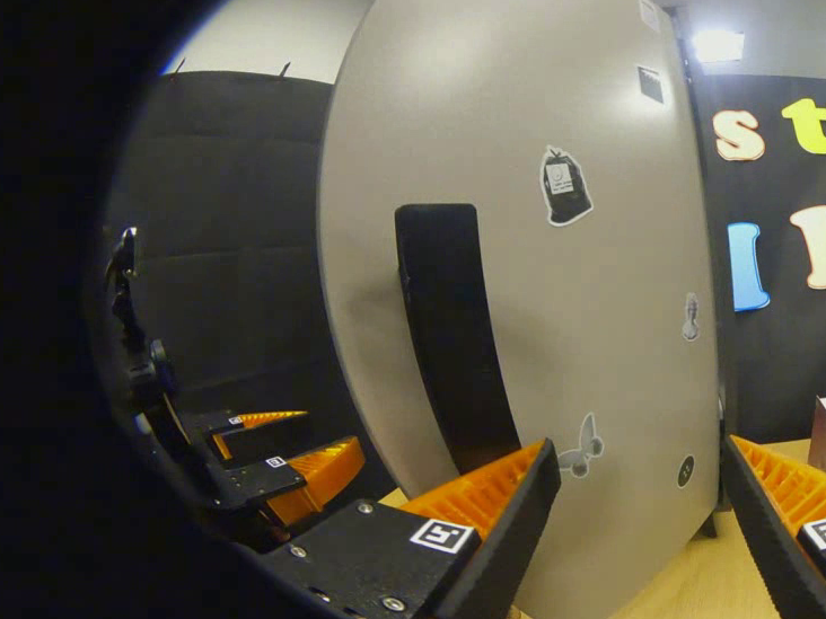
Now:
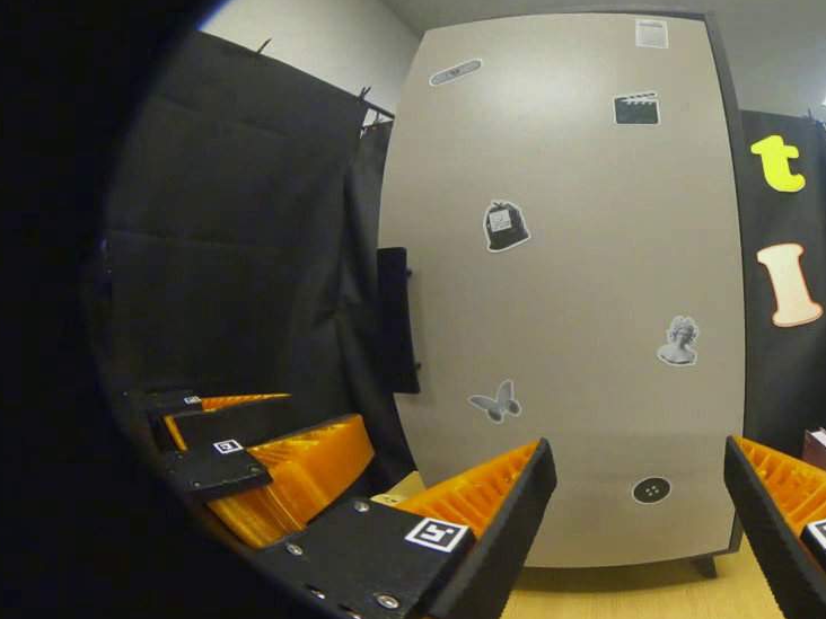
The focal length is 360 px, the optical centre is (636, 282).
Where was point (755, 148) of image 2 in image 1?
[786, 112]
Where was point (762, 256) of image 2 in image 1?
[795, 219]
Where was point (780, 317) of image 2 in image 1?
[814, 279]
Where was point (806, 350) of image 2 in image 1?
out of view
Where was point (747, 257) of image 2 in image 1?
[717, 228]
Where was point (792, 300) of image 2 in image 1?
out of view
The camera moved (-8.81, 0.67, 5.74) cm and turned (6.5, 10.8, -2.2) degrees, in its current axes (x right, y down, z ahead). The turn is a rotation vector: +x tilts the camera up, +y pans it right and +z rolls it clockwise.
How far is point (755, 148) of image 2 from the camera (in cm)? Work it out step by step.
Same point in image 1: (786, 112)
Lens distortion: too large to triangulate
Estimated depth ≈ 119.9 cm
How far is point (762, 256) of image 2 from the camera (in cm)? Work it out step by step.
Same point in image 1: (795, 219)
Lens distortion: too large to triangulate
Estimated depth ≈ 106.0 cm
